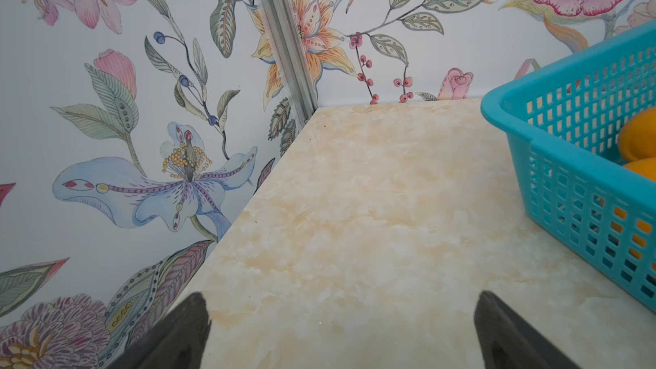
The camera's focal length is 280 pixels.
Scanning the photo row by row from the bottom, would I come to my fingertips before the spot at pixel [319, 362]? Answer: no
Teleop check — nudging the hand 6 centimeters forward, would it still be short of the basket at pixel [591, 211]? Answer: yes
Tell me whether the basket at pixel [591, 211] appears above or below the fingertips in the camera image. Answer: above
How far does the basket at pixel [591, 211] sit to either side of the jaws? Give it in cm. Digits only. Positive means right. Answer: 15.2
